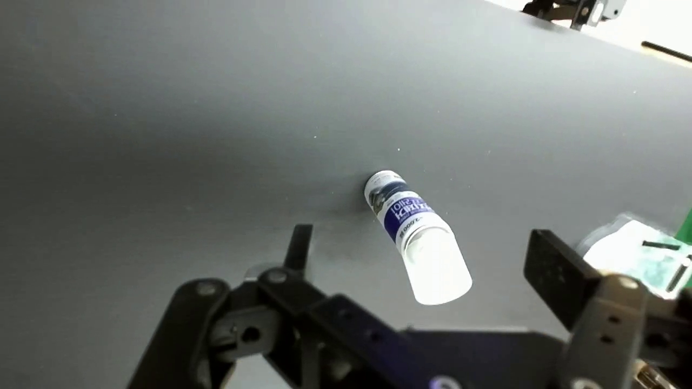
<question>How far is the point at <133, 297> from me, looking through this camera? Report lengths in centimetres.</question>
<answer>57 centimetres.</answer>
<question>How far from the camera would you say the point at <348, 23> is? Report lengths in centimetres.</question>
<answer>48 centimetres.</answer>
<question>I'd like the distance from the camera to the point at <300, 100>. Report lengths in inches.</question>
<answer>20 inches.</answer>
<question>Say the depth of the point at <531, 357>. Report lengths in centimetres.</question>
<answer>9 centimetres.</answer>
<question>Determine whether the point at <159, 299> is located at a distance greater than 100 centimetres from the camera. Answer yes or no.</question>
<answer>No.</answer>
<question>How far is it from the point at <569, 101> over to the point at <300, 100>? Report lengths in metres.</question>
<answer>0.40 metres.</answer>
